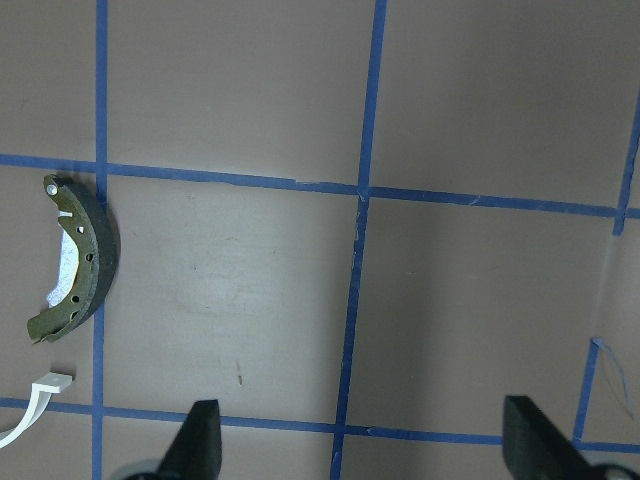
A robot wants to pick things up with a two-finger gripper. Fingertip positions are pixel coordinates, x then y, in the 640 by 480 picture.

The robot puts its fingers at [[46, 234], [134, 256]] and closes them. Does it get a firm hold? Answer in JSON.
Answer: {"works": true}

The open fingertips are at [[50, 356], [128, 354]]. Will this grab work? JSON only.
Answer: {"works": false, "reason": "misses"}

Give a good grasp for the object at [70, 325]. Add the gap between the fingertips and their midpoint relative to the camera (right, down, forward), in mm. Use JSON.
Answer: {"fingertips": [[51, 257], [124, 271]], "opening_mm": 68, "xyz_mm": [-216, 21, 427]}

